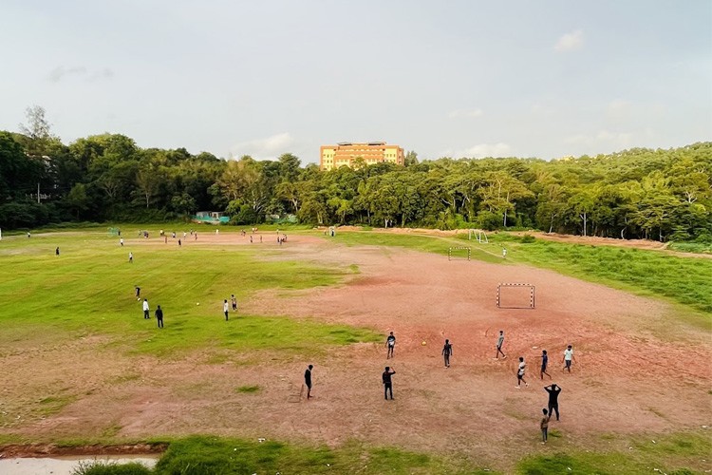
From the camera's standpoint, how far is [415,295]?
35.3m

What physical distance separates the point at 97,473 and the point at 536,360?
18614mm

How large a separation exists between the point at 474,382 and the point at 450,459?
255 inches

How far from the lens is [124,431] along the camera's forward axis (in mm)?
14883

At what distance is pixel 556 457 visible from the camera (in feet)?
43.7

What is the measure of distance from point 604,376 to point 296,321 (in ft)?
55.5

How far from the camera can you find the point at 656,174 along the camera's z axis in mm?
76875

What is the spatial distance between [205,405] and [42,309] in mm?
20657

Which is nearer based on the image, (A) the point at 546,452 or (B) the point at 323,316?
(A) the point at 546,452

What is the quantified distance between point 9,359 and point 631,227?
256 feet

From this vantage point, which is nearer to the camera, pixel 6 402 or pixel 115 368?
pixel 6 402

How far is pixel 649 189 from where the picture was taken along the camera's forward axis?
71.4 metres

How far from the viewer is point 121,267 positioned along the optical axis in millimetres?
45250

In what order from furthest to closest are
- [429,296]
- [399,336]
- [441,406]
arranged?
[429,296] → [399,336] → [441,406]

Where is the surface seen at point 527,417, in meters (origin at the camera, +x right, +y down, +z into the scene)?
(6.05, 6.35, 16.02)

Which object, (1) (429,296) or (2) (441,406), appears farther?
(1) (429,296)

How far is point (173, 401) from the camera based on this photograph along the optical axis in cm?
1722

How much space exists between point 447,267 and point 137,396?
36.1 meters

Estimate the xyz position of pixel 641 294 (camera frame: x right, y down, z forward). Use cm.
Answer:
(2284, 460, 3634)

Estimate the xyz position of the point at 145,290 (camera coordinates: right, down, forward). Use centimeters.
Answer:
(-1683, 422, 3634)

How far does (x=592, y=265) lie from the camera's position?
48.3 m

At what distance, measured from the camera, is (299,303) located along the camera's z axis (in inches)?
1297

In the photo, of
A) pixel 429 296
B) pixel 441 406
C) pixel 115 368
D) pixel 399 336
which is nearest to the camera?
pixel 441 406
